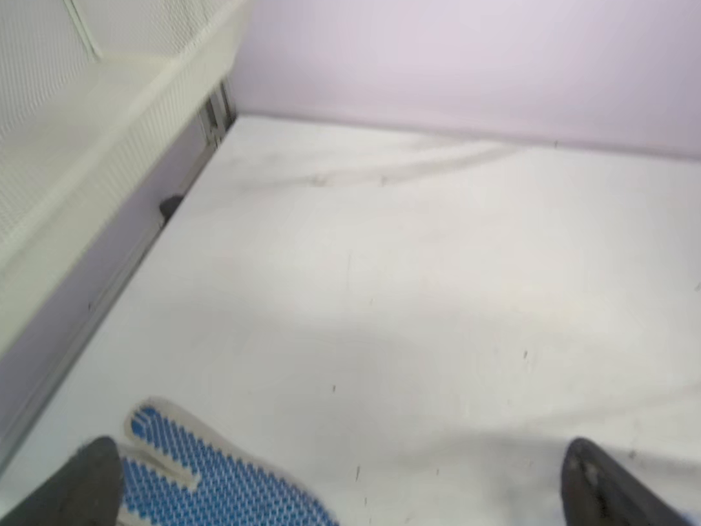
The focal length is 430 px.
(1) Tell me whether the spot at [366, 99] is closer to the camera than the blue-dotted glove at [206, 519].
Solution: no
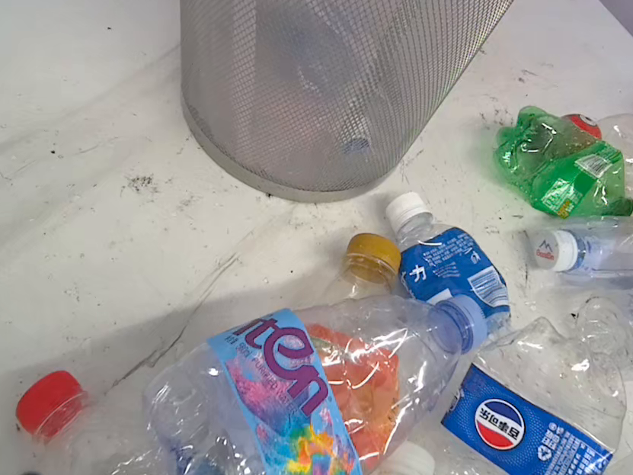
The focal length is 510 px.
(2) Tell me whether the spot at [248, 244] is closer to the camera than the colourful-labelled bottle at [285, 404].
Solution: no
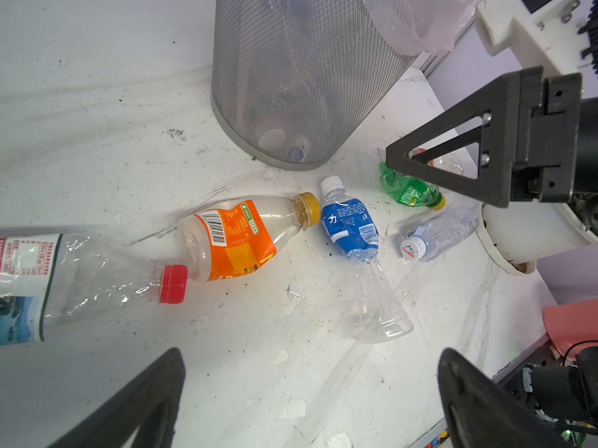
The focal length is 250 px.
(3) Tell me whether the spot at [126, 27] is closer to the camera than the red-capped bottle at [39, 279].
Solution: no
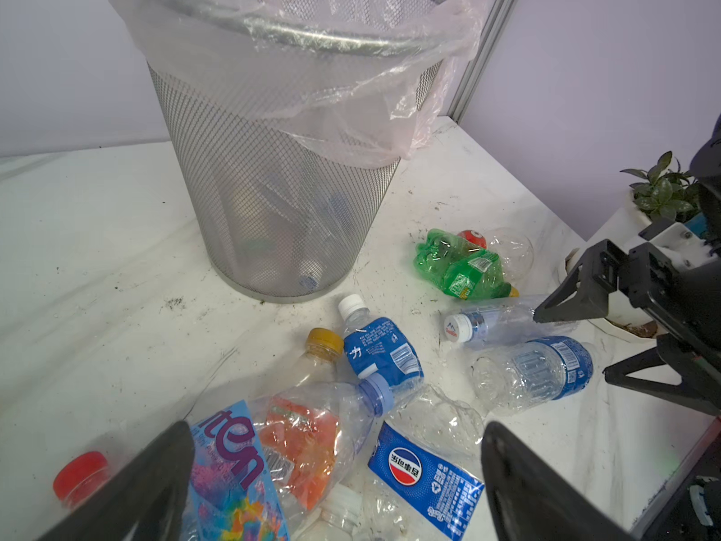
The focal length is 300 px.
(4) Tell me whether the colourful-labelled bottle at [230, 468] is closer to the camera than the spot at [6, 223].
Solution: yes
